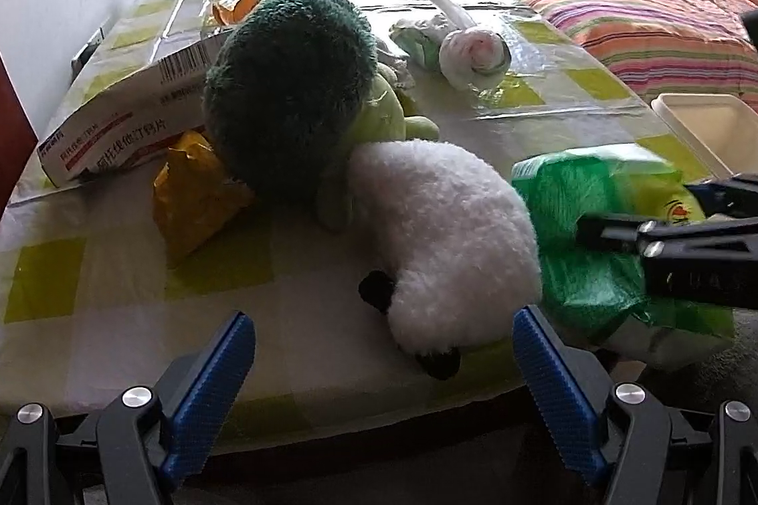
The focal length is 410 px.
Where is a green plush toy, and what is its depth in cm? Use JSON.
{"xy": [296, 89], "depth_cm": 15.0}
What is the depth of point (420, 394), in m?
0.161
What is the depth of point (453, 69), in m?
0.281
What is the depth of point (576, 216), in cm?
18.0
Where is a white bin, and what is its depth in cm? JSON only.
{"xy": [723, 132], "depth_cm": 37.6}
